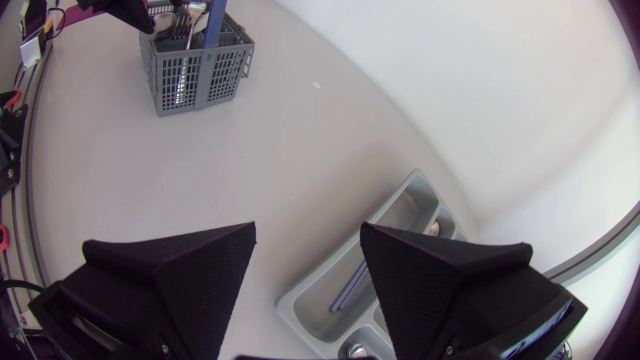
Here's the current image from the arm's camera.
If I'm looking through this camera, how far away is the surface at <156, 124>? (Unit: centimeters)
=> 28.1
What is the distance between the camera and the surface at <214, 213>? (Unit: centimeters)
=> 26.0
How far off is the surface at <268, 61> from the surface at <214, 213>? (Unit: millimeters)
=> 389
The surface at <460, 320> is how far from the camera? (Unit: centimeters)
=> 3.7
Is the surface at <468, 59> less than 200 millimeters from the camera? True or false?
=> false
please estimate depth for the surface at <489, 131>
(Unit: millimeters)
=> 502
